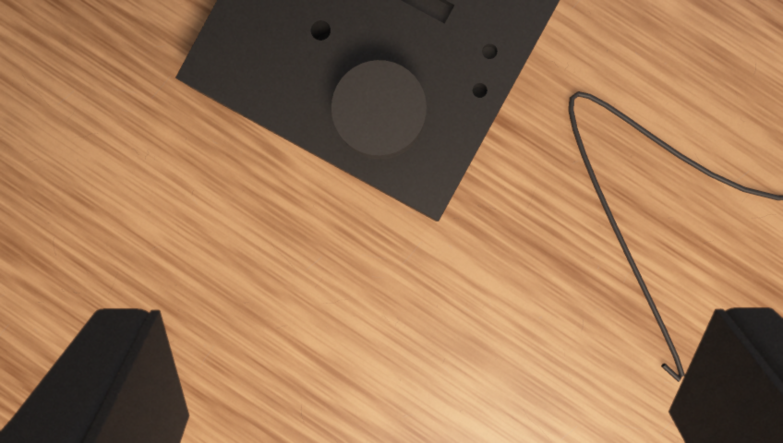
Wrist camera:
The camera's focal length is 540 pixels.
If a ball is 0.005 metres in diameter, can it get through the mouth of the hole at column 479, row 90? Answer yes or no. yes
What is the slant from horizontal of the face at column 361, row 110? around 0°
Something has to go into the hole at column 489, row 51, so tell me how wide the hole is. around 0.009 metres
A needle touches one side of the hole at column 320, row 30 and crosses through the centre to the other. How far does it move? around 0.012 metres
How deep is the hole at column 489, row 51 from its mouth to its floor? around 0.005 metres
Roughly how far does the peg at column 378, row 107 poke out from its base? around 0.019 metres
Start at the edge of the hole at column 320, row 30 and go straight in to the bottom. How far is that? around 0.022 metres
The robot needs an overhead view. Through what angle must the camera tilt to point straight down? around 2°
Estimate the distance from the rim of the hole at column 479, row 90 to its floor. around 0.009 metres
